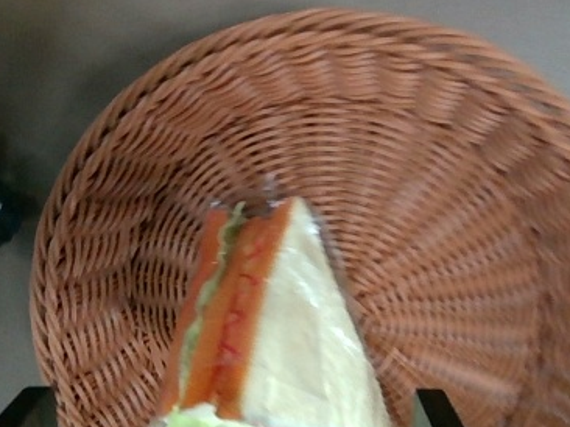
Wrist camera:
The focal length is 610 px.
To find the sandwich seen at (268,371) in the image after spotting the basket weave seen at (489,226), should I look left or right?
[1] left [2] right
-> 1
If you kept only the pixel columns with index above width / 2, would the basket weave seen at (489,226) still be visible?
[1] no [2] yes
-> 2
